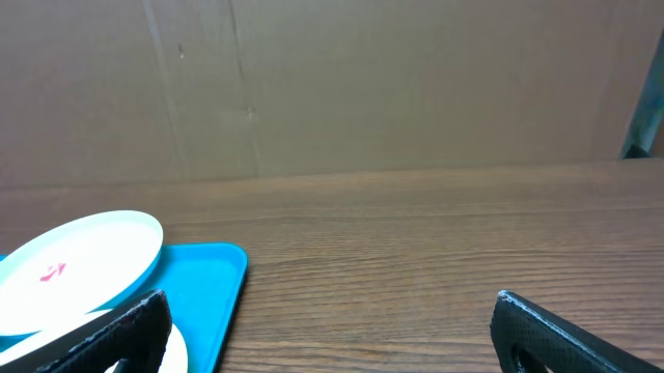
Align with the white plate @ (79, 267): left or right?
Left.
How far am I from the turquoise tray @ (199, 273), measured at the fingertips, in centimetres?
34.0 cm.
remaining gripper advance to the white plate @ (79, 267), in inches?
9.9 in.
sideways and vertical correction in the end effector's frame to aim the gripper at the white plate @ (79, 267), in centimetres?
30.4 cm left; 18.8 cm down.
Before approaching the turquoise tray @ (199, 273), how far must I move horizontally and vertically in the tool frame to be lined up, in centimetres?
15.3 cm left; 18.5 cm down.
